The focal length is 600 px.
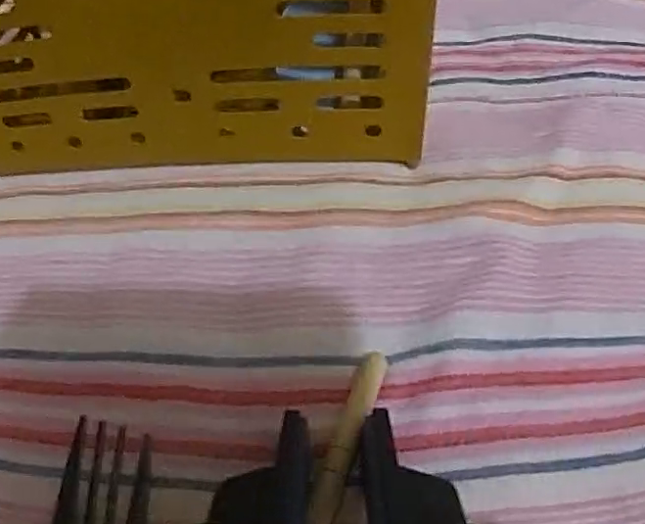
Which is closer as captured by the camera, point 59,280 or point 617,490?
point 617,490

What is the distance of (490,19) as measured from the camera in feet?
0.78

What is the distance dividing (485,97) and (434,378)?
0.12 m

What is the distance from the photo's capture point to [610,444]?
0.12 meters

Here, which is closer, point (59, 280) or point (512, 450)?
point (512, 450)

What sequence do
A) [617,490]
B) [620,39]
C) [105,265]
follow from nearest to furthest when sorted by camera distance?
[617,490]
[105,265]
[620,39]

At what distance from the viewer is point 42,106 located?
0.556 feet

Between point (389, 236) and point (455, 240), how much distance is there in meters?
0.02

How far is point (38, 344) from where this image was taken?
14.3cm

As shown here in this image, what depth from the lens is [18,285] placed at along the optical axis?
0.510 feet

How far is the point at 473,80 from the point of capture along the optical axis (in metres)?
0.21

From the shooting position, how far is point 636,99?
0.20 meters

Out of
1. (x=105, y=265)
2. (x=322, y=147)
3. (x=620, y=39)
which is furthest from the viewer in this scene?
(x=620, y=39)

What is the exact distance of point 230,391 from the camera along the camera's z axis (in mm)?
133

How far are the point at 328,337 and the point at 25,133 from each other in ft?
0.40

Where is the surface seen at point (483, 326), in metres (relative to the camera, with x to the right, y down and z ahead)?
(0.039, 0.016, 0.142)

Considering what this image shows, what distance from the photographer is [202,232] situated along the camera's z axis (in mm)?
165

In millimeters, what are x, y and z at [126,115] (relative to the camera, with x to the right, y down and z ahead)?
(-60, -45, 176)

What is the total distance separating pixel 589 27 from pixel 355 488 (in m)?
0.22

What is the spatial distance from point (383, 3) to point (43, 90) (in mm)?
105

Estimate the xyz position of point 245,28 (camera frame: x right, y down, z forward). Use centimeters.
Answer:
(-2.1, -6.2, 15.3)

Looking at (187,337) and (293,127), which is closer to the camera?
(187,337)
